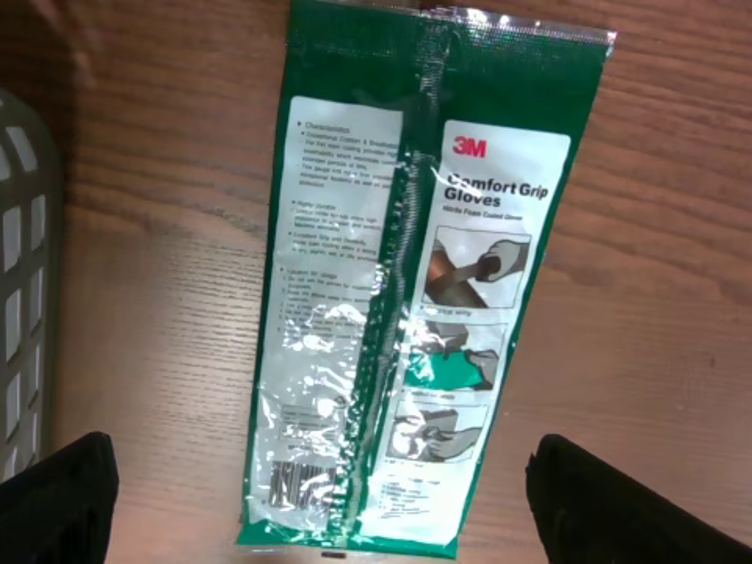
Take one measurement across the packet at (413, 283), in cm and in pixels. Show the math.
Physical size ≈ 13.3 cm
Edge pixels: (266, 265), (527, 297)
Apparent size = √((527 - 266)² + (297 - 265)²) = 263 px
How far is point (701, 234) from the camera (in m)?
0.26
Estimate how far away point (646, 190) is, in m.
0.25
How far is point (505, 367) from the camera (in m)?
0.27
